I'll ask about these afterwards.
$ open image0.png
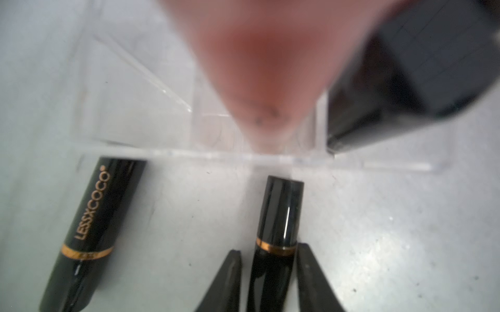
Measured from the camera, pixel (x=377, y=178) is 0.10 m away.
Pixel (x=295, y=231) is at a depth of 0.08 m.
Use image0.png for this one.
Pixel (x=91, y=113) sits 0.10 m from the camera.
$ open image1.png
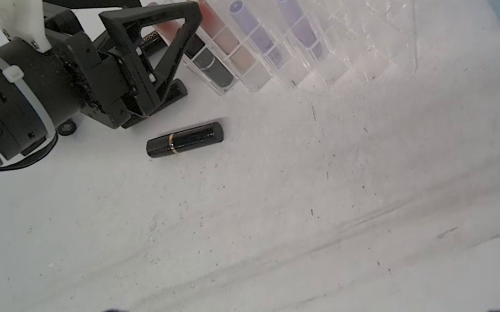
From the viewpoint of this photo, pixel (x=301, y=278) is 0.31 m away.
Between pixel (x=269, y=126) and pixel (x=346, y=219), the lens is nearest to pixel (x=346, y=219).
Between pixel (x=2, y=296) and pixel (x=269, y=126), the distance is 0.34 m.
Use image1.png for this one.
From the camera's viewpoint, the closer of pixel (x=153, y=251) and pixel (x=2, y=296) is pixel (x=153, y=251).
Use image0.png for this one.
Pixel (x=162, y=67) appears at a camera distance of 0.10 m.
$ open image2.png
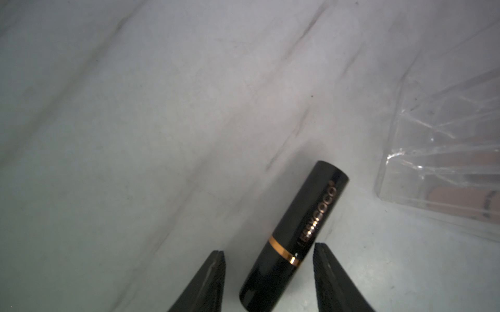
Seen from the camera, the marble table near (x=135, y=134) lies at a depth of 0.10 m.
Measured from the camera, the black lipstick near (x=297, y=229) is 0.09 m away.
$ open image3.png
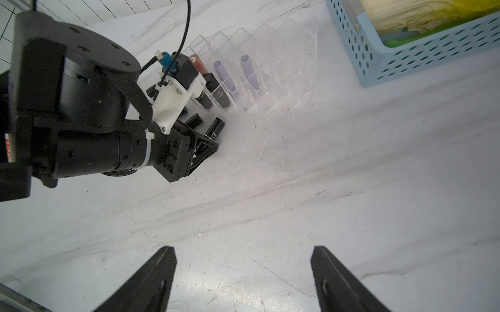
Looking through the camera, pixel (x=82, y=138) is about 0.15 m away.
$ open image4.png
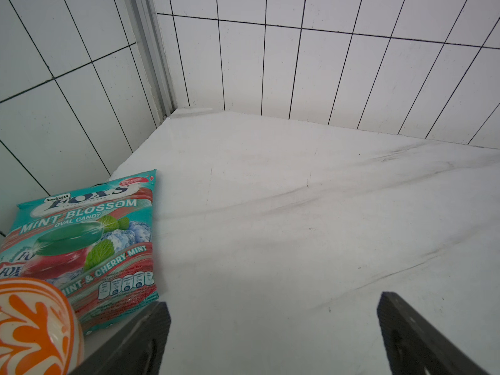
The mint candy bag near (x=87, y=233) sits 0.21 m from the camera.
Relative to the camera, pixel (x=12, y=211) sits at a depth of 0.24 m.
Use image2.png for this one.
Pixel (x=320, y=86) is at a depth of 0.11 m.
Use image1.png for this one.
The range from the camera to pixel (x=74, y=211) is 0.45 m.
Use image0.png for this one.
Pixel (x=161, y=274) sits 0.10 m from the camera.
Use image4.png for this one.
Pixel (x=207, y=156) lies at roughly 0.31 m from the camera.
